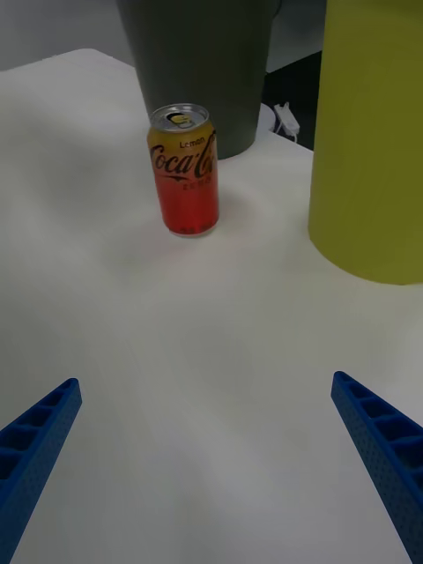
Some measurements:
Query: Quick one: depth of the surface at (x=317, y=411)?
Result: 26.4 cm
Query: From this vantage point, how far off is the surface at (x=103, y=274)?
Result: 36.7 cm
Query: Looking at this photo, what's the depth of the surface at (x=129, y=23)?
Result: 39.5 cm
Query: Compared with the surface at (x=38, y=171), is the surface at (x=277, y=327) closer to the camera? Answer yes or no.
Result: Yes
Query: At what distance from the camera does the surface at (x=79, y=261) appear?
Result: 38.2 cm
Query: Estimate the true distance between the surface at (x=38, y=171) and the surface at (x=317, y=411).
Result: 49.6 cm
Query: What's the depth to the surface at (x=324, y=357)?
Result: 29.4 cm
